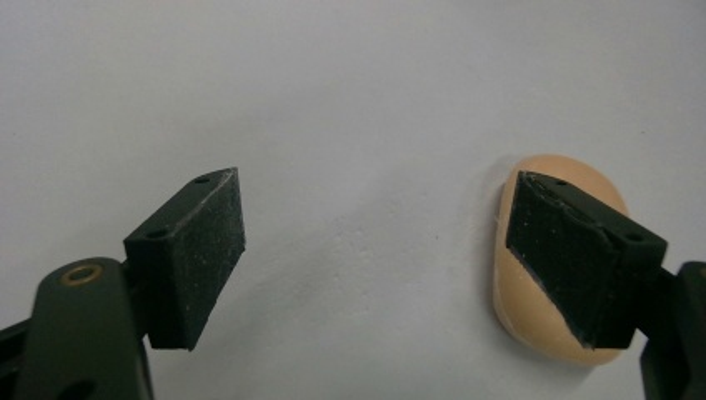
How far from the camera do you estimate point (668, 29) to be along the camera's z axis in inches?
10.76

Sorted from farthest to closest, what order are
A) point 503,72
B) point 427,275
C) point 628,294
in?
point 503,72 > point 427,275 > point 628,294

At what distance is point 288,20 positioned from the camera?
21.0 cm

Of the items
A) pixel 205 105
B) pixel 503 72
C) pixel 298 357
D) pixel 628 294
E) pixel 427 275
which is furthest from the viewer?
pixel 503 72

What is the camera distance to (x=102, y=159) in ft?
0.501

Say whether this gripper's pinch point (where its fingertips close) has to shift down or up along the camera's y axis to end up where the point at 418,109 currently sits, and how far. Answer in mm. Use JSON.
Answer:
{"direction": "up", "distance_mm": 45}

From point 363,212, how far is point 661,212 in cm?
16.3

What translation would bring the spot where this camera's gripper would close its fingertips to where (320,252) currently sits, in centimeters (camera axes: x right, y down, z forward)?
(-1.8, 2.6, 4.2)

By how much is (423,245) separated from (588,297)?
0.086 metres

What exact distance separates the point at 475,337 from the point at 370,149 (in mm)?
96

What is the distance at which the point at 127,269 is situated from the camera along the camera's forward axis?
7.2 cm

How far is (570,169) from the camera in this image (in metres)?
0.166

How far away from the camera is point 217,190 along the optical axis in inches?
3.47

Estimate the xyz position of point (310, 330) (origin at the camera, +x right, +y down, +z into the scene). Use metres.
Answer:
(-0.016, 0.049, 0.135)

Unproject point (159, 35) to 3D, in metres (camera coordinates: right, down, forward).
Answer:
(-0.102, -0.086, 0.188)

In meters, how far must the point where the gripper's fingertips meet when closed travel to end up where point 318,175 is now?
0.063

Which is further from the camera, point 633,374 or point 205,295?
point 633,374

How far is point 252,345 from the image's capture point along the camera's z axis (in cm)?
13.0

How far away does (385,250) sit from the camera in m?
0.155

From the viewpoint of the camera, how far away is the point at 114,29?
0.186 meters

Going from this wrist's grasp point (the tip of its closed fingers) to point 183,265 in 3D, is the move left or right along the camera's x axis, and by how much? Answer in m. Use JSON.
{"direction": "left", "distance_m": 0.039}

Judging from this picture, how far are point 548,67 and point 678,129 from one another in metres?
0.088

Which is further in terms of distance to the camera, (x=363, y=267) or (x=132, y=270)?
(x=363, y=267)

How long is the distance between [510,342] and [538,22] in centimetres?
22.0

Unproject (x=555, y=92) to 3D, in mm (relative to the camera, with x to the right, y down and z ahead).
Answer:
(124, -66, 221)

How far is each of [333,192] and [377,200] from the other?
0.020 meters

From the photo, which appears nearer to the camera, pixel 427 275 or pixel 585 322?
pixel 585 322
